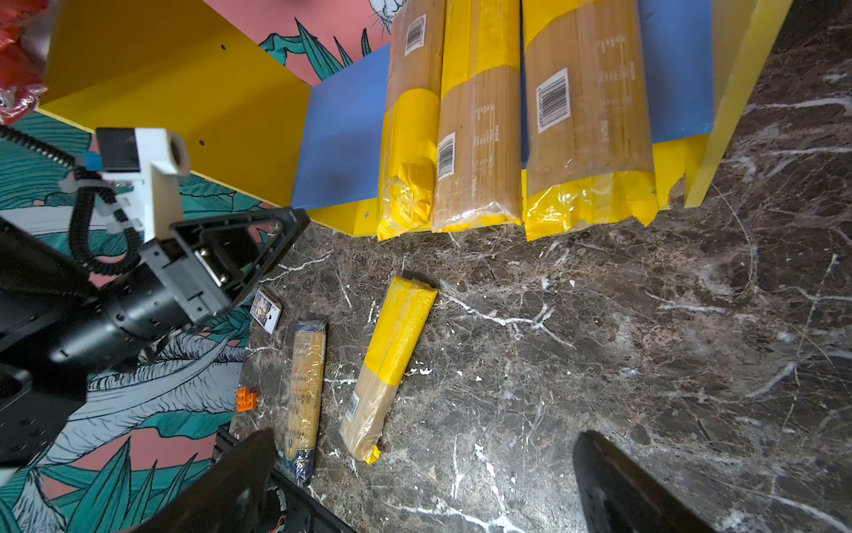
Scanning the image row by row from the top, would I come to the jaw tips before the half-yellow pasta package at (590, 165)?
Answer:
no
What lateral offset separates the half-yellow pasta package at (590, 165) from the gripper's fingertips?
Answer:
11.0 cm to the right
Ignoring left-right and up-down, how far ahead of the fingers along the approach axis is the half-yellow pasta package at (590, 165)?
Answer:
around 14.6 cm
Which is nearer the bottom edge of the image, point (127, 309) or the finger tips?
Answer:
the finger tips
